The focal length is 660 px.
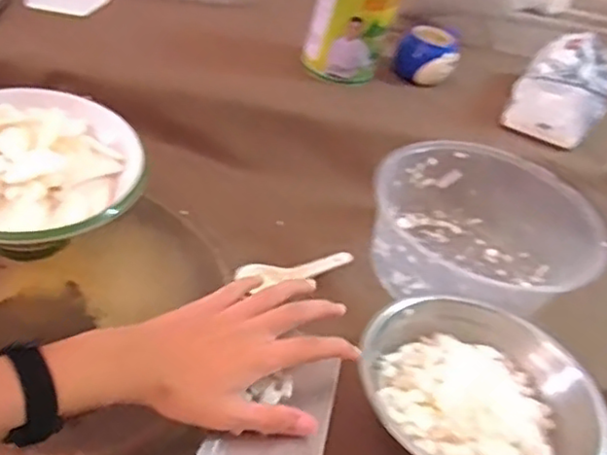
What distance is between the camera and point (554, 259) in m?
0.795

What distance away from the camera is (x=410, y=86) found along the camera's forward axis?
3.112ft

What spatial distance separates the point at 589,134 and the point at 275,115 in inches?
15.65

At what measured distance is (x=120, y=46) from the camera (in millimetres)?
882

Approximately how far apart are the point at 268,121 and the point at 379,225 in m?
0.221

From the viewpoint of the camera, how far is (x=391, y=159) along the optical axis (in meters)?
0.786

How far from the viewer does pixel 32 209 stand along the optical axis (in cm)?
59.6

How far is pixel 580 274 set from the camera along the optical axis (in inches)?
28.82

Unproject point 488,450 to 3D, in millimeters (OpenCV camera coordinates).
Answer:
(151, 192, 598)

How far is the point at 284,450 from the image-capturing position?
1.503ft

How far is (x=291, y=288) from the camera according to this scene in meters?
0.536

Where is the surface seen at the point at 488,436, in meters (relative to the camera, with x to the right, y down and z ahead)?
(0.153, 0.181, 0.605)

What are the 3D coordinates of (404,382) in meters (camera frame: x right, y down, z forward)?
(0.089, 0.148, 0.649)

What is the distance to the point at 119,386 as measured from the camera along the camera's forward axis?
414 mm

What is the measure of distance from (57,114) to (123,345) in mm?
316

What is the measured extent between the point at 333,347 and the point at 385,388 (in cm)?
17.3

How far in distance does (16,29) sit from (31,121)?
0.889 feet

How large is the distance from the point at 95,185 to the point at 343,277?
0.935 ft
